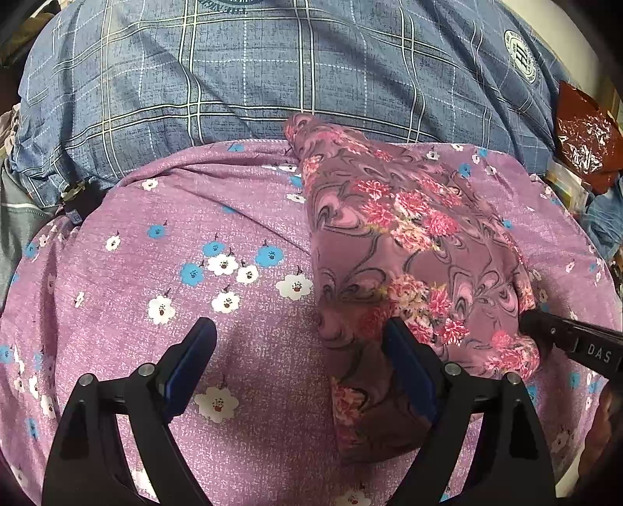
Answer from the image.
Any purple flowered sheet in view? Yes
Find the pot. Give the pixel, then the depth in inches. Pot not visible
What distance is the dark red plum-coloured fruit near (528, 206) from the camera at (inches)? Dark red plum-coloured fruit not found
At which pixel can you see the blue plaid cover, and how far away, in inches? (273, 70), 8.7 inches
